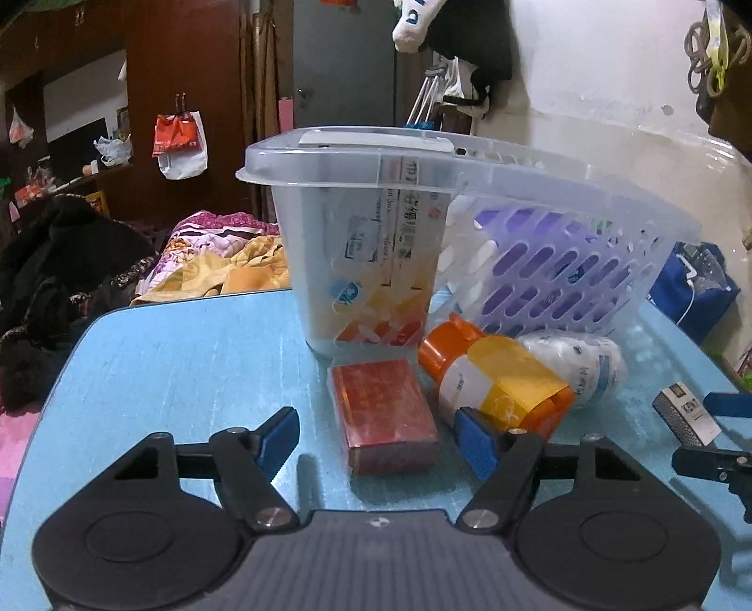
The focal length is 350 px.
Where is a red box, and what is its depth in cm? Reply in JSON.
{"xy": [383, 413], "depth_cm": 15.2}
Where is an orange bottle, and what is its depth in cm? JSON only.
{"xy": [493, 375], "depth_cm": 14.9}
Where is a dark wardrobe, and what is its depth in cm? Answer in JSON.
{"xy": [178, 71], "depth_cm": 141.7}
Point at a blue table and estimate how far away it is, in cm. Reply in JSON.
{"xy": [188, 353], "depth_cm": 21.8}
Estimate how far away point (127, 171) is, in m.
1.68
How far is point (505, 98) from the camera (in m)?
1.07
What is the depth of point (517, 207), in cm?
14.9
